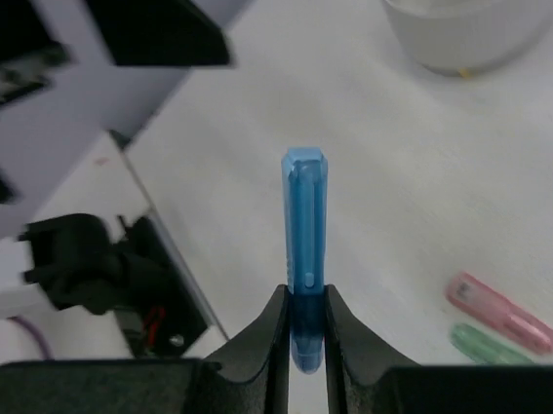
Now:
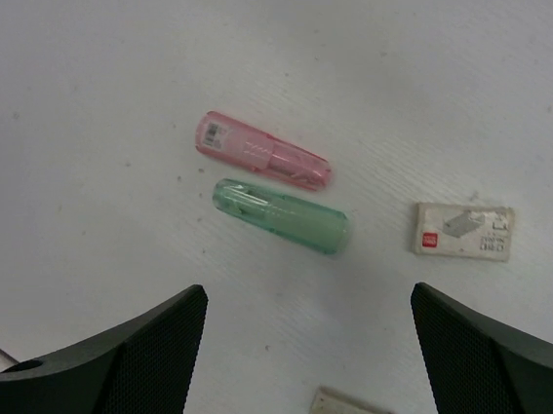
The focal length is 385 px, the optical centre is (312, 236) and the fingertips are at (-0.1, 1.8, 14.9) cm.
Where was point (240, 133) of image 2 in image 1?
[484, 294]
